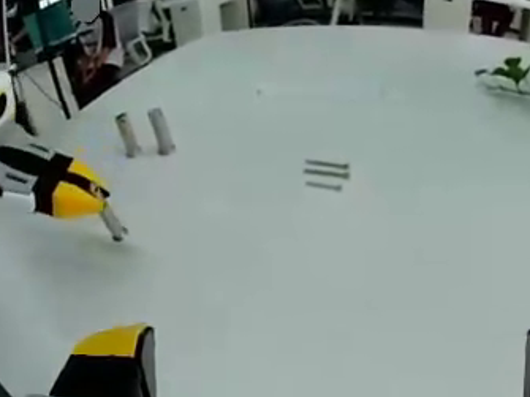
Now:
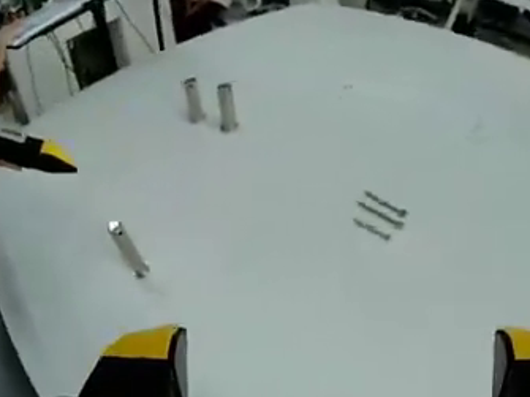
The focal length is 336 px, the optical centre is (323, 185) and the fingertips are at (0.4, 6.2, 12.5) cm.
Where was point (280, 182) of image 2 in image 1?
[228, 176]
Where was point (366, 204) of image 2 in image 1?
[310, 169]
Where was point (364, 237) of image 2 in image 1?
[317, 193]
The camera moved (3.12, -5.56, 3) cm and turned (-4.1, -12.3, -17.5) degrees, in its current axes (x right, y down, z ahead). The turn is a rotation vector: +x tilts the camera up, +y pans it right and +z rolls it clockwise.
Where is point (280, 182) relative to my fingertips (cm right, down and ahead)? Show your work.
Same point in image 1: (228, 176)
Lens distortion: small
Without the rotation = (228, 176) rotated by (4.1, 12.3, 17.5) degrees = (312, 136)
Shift in y = 136 - 182 = -46 px
Pixels from centre = 136 - 185 = -49 px
Depth = (focal length * move down - pixels from centre * move ahead) / shift = (336 * (-5.56) - (-49) * 3) / (-46) = (-1868.16 - (-147)) / (-46) = -1721.16 / (-46) = 37.4 cm
Right of the camera = (x - centre x) * depth / focal length = (280 - 323) * 37.4 / 336 = -4.8 cm
Down from the camera = (y - centre y) * depth / focal length = (182 - 185) * 37.4 / 336 = -0.3 cm
From the fingertips = (right, down, depth) - fingertips = (-4.8, -0.3, 37.4) - (0.4, 6.2, 12.5) = (-5.2, -6.5, 24.9) cm
Is that point where the fingertips would close? no
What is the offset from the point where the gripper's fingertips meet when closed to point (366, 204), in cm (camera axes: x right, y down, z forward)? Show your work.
Same point in image 1: (310, 169)
Lens distortion: small
Without the rotation = (310, 169) rotated by (4.1, 12.3, 17.5) degrees = (391, 152)
Shift in y = 152 - 204 = -52 px
Pixels from centre = 152 - 185 = -33 px
Depth = (focal length * move down - pixels from centre * move ahead) / shift = (336 * (-5.56) - (-33) * 3) / (-52) = (-1868.16 - (-99)) / (-52) = -1769.16 / (-52) = 34.0 cm
Right of the camera = (x - centre x) * depth / focal length = (366 - 323) * 34.0 / 336 = 4.4 cm
Down from the camera = (y - centre y) * depth / focal length = (204 - 185) * 34.0 / 336 = 1.9 cm
From the fingertips = (right, down, depth) - fingertips = (4.4, 1.9, 34.0) - (0.4, 6.2, 12.5) = (4.0, -4.3, 21.5) cm
Is that point where the fingertips would close? no
